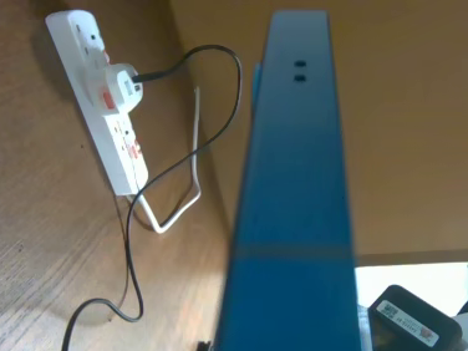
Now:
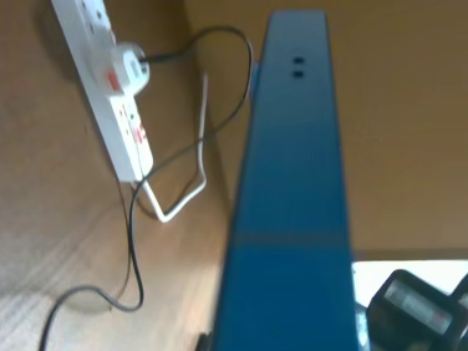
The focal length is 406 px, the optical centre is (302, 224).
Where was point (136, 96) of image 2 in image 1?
[130, 113]
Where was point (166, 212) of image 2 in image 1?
[162, 223]
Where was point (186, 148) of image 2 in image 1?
[180, 161]
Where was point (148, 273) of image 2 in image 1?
[146, 283]
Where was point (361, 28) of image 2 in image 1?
[347, 39]
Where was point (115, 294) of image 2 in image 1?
[116, 305]
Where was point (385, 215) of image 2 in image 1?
[377, 221]
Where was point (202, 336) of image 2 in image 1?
[200, 345]
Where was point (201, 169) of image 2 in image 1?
[195, 181]
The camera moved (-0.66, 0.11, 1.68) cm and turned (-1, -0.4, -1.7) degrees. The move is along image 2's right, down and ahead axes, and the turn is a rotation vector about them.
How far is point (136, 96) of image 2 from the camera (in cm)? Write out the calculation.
Match in image 1: (130, 113)
Lens distortion: small
Corrected for the turn = (130, 113) rotated by (1, 0.4, 1.7) degrees = (136, 101)
Shift in y = 101 − 96 = 5 px, too small to triangulate
Depth by eye ≈ 53.8 cm
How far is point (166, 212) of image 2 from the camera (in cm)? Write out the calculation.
Match in image 1: (162, 223)
Lens distortion: small
Corrected for the turn = (162, 223) rotated by (1, 0.4, 1.7) degrees = (165, 212)
Shift in x = 165 − 166 = -1 px, too small to triangulate
Depth by eye ≈ 60.8 cm
